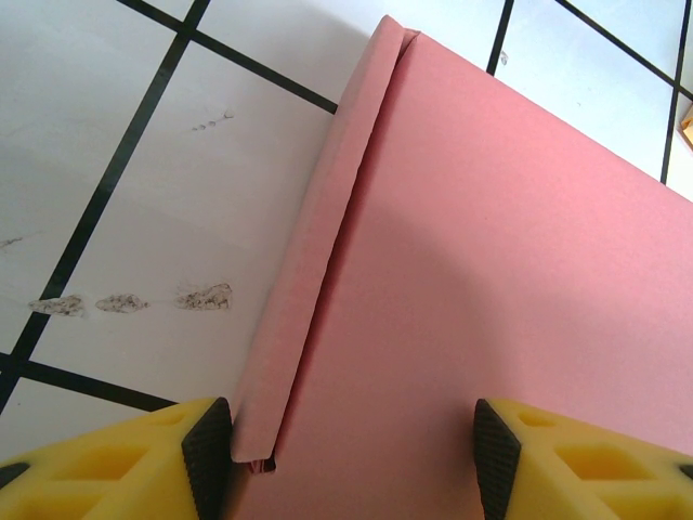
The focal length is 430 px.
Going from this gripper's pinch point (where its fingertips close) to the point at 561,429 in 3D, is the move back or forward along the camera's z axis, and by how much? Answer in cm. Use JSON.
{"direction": "back", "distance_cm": 1.9}

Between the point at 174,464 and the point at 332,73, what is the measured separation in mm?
121

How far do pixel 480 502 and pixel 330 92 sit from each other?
122 mm

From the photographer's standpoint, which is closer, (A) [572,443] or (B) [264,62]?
(A) [572,443]

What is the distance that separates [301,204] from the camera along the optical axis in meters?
0.130

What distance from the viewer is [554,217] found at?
4.30 inches

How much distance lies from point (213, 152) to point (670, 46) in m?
0.227

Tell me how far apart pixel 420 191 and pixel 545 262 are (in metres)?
0.038

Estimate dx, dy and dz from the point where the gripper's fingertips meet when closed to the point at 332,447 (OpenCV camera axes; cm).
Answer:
(-0.4, 0.3, -0.9)

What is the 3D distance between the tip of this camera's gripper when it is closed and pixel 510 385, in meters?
0.038

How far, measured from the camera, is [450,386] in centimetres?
9.4

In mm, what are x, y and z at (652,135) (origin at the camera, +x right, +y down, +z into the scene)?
(141, -58, 194)

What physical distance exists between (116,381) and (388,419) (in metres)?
0.068

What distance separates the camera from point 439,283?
9.5 cm

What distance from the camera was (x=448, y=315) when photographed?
0.313 feet

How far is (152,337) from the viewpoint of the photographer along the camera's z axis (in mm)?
111

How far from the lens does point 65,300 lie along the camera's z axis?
105mm

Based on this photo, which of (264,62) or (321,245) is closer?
(321,245)

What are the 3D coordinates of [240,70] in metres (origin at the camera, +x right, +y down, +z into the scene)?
(-0.031, -0.058, 0.129)

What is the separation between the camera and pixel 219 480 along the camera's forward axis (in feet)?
0.290

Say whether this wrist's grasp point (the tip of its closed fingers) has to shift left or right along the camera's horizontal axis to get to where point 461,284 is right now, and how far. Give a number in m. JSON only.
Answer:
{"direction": "right", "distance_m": 0.025}

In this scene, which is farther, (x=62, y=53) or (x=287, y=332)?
(x=62, y=53)

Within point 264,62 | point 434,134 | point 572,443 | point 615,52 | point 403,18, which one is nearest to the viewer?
point 572,443

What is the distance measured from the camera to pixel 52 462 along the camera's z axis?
6.5 centimetres

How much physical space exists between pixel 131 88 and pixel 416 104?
0.256 ft

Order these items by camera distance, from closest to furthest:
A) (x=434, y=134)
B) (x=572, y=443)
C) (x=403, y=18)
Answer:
(x=572, y=443) → (x=434, y=134) → (x=403, y=18)

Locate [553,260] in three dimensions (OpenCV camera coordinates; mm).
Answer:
(53, 0, 108)
